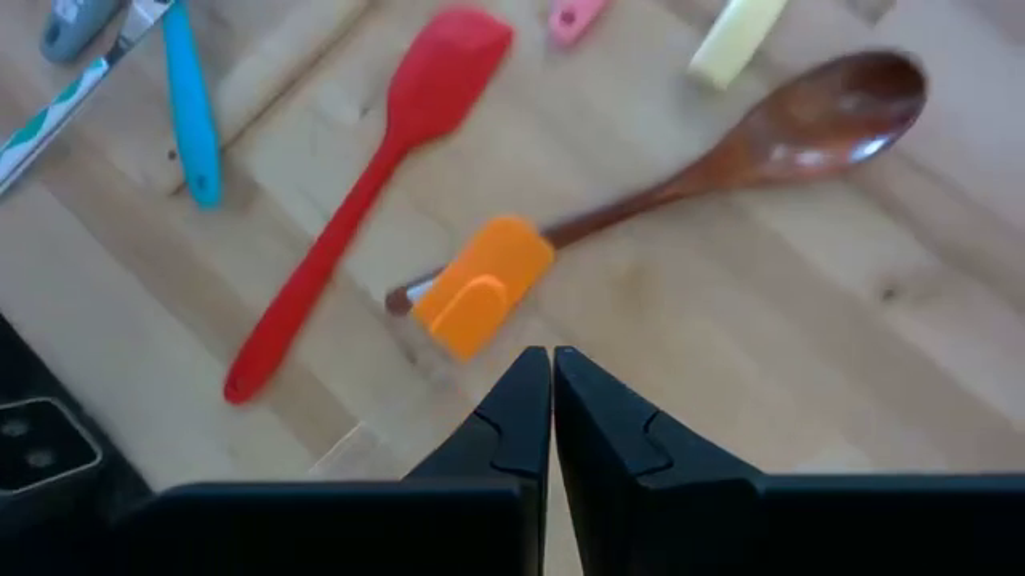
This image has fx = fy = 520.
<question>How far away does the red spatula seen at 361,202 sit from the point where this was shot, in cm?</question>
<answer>23.5 cm from the camera.</answer>
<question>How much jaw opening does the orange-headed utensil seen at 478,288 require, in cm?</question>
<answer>3.2 cm</answer>
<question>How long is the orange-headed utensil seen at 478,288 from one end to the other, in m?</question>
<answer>That's around 0.062 m.</answer>
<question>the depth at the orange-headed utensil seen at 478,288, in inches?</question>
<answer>Looks like 8.4 in.</answer>
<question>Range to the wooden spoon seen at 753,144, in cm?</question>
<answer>That's 20.5 cm.</answer>
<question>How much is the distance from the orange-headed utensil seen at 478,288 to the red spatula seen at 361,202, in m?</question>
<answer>Roughly 0.070 m in a straight line.</answer>
